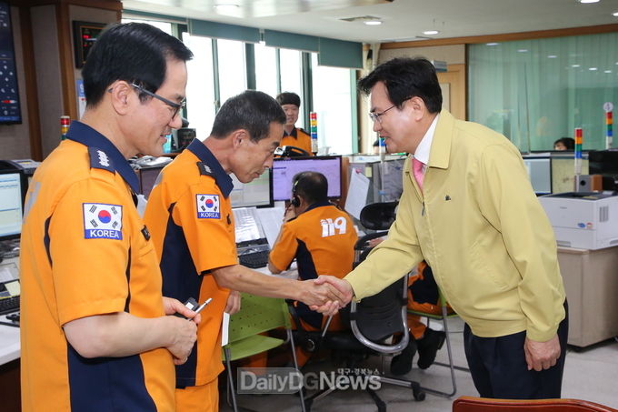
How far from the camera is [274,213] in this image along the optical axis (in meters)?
3.88

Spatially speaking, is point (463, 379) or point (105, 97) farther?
point (463, 379)

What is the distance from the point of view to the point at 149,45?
3.89 ft

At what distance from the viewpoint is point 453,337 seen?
442cm

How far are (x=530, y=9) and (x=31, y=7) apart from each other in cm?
619

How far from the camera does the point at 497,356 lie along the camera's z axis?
1829 mm

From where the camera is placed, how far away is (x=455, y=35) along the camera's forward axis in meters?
10.3

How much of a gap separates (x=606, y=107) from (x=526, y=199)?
4.19m

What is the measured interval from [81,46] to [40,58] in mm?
253

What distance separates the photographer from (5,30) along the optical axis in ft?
12.0

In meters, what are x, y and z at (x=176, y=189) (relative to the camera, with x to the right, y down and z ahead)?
(-0.37, -0.05, 1.76)

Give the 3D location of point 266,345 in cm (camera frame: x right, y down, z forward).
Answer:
(-21, 68, 310)

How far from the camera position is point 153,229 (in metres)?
1.78

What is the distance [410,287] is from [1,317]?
2200mm

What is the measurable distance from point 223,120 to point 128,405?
100cm

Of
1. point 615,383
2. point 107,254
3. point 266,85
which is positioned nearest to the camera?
point 107,254

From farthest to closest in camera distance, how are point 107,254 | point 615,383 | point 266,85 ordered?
point 266,85 > point 615,383 > point 107,254

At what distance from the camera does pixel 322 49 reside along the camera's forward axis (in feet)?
32.3

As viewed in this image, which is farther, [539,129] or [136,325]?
[539,129]

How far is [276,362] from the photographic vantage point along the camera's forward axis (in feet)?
12.5

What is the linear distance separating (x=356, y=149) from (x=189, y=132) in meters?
5.57

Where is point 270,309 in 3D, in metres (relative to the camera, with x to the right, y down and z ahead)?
(-0.19, 0.50, 3.06)

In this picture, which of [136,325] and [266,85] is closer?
[136,325]
